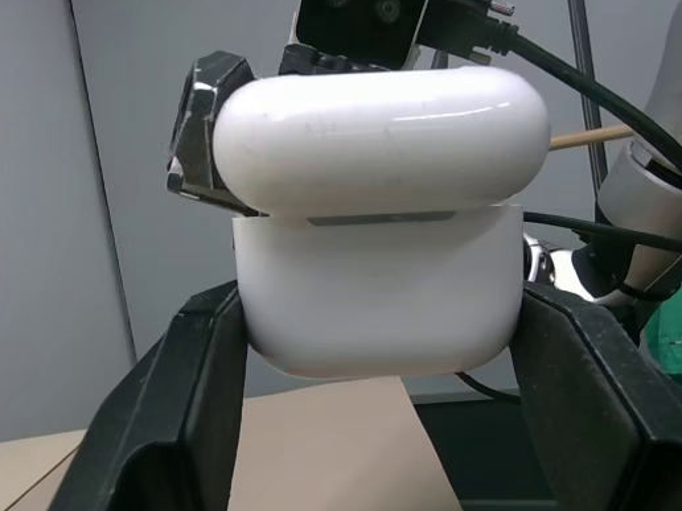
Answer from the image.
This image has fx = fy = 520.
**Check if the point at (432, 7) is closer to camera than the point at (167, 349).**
no

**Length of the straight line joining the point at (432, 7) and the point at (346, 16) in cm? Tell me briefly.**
Approximately 3.1 centimetres.

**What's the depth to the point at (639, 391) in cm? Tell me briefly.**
About 6.3 centimetres.

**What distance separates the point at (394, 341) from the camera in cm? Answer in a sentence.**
Its depth is about 8.8 centimetres.

